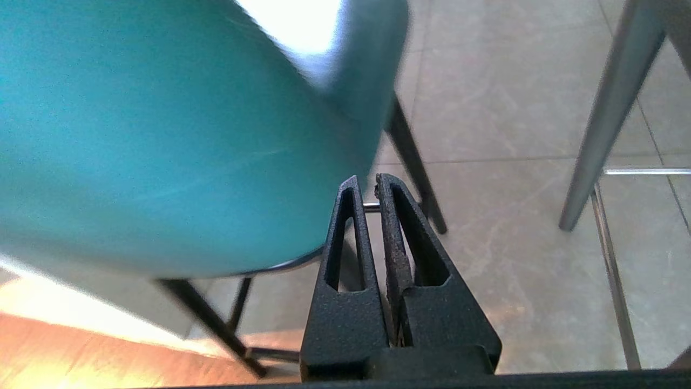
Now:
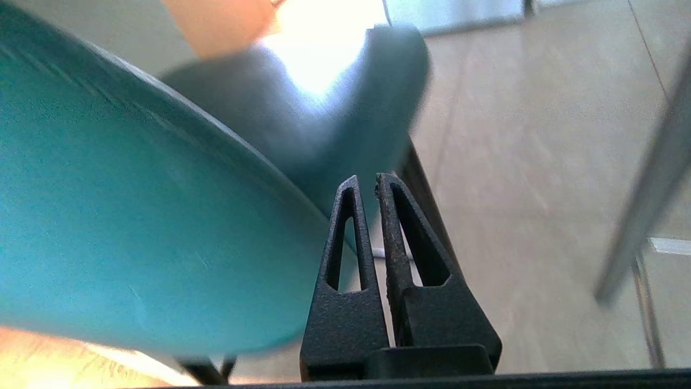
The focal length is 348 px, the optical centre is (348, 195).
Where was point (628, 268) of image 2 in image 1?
[588, 197]
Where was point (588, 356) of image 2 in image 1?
[556, 277]
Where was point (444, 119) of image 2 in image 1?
[413, 77]
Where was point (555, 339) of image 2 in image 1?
[528, 266]
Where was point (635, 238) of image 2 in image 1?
[593, 167]
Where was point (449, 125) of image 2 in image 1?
[419, 83]
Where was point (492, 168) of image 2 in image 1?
[463, 121]
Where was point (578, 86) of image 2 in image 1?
[537, 38]
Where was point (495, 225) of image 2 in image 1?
[469, 172]
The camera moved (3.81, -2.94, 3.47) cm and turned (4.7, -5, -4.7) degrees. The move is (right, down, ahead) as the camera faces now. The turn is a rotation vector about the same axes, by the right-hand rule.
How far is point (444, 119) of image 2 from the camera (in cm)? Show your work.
In image 1: (413, 77)
Lens distortion: small
Without the rotation = (413, 77) rotated by (-4.7, 5, 4.7) degrees = (451, 113)
Disparity in x = 451 - 444 = 7 px, too small to triangulate
Estimated depth: about 125.6 cm
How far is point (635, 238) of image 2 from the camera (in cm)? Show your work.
In image 1: (593, 167)
Lens distortion: small
Without the rotation = (593, 167) rotated by (-4.7, 5, 4.7) degrees = (642, 217)
Disparity in y = 217 - 238 = -21 px
Pixels from centre = 217 - 195 = 22 px
Depth = (focal length * move down - pixels from centre * move ahead) / disparity = (348 * (-2.94) - 22 * 3.47) / (-21) = (-1023.12 - 76.34) / (-21) = -1099.46 / (-21) = 52.4 cm
